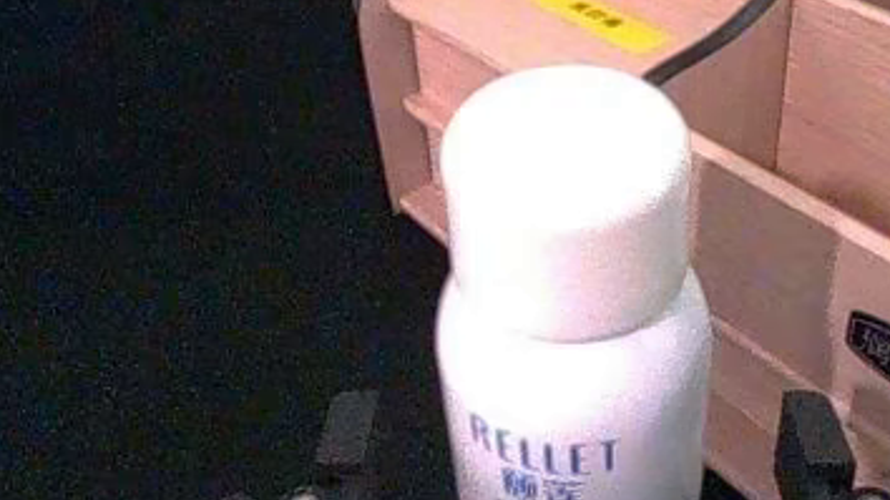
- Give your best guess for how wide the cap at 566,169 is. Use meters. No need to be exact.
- 0.03m
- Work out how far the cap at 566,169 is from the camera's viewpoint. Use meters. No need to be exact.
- 0.13m
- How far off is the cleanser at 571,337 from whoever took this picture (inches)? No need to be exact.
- 5in
